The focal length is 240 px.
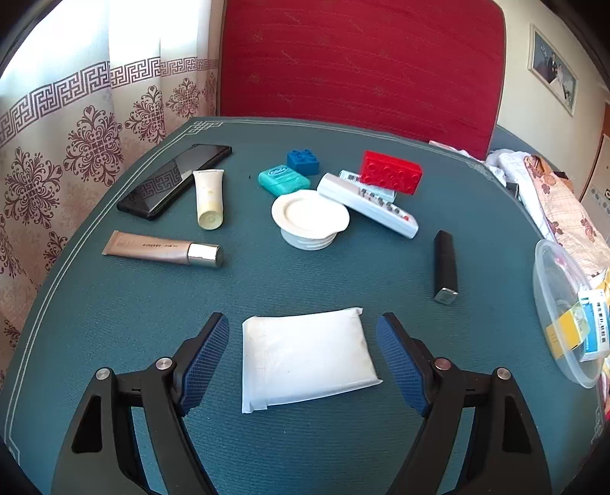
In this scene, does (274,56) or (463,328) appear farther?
(274,56)

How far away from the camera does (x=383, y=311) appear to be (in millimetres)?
163

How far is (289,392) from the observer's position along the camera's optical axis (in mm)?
109

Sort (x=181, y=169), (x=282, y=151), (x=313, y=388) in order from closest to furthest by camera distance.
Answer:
(x=313, y=388)
(x=181, y=169)
(x=282, y=151)

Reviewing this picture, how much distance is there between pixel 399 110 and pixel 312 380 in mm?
1318

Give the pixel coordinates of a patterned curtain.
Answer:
(76, 133)

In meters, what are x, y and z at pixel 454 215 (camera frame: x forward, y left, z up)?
(0.265, -0.207, 0.054)

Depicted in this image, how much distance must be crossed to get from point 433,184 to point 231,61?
1093 millimetres

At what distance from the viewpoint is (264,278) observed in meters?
0.174

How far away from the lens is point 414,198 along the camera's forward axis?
277 mm

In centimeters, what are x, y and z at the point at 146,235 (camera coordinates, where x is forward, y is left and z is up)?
(18.0, 14.0, 1.8)

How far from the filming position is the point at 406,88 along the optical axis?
90.8 centimetres

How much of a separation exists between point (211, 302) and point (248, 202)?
120 millimetres

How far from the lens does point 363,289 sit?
175 mm

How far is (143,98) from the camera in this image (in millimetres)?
331

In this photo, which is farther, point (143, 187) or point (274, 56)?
point (274, 56)

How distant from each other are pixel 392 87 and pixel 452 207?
41.29 inches

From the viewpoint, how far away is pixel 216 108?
937mm

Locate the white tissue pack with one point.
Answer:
[305,358]

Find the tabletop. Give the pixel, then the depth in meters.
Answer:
[343, 274], 0.184 meters
